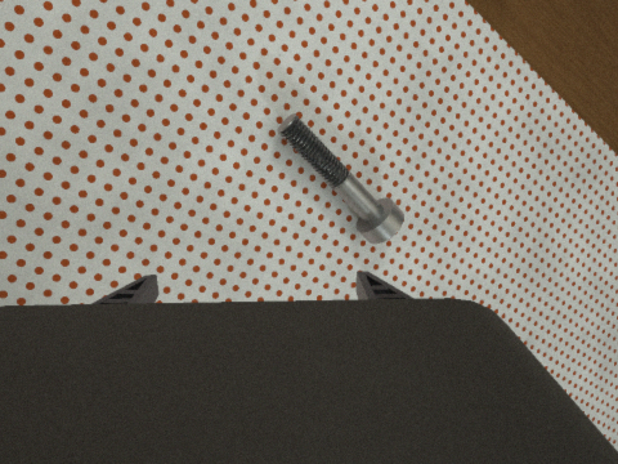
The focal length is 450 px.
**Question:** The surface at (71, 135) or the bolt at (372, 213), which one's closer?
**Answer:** The surface at (71, 135) sits closer.

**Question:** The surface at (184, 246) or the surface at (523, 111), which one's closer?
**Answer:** The surface at (184, 246) sits closer.

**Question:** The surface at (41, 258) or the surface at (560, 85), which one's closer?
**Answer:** The surface at (41, 258) sits closer.

